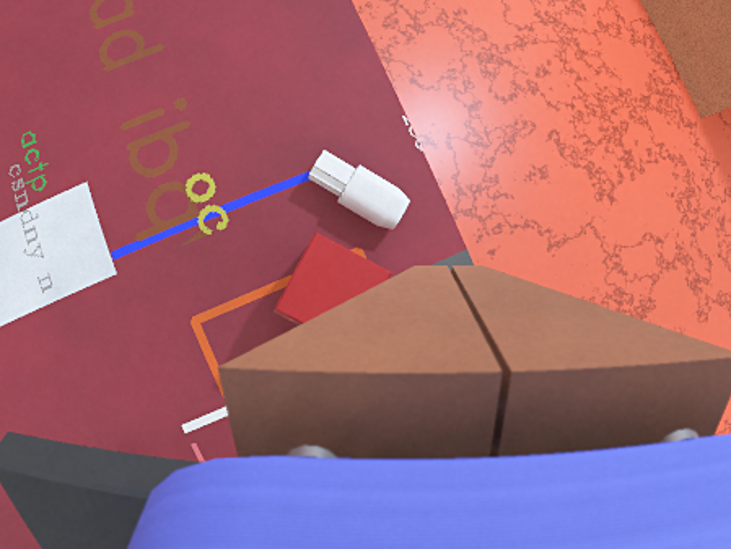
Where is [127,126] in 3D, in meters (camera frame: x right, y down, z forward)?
(-0.100, -0.060, 0.205)

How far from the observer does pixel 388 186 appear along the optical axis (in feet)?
0.693

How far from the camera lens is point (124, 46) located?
0.681 ft

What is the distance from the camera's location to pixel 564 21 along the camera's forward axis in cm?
128.4

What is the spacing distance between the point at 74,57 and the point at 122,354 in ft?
0.429

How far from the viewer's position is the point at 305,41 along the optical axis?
0.223m

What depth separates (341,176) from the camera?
0.208 metres

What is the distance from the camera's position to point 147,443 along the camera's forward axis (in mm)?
196

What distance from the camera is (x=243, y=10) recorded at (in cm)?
21.9

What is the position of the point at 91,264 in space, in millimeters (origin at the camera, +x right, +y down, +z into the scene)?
(-110, -3, 198)

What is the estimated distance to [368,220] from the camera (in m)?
0.221
